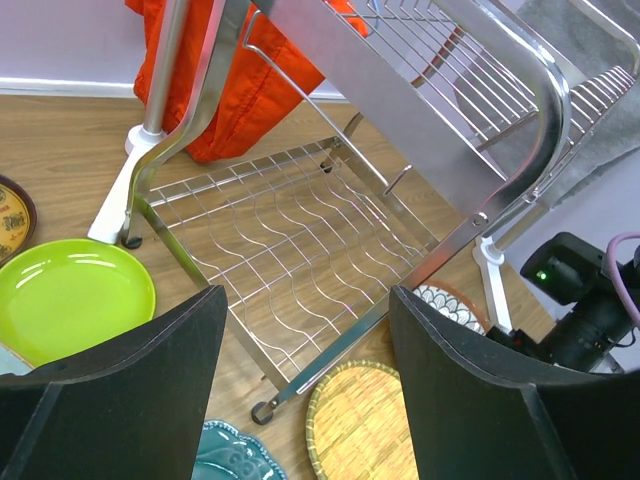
Relative to the lime green plate at (x=72, y=294), is the woven plate at (x=358, y=437) on the left or the right in the image?
right
In the image, is the woven plate at (x=358, y=437) down or up with respect to the lime green plate at (x=72, y=294)?
down
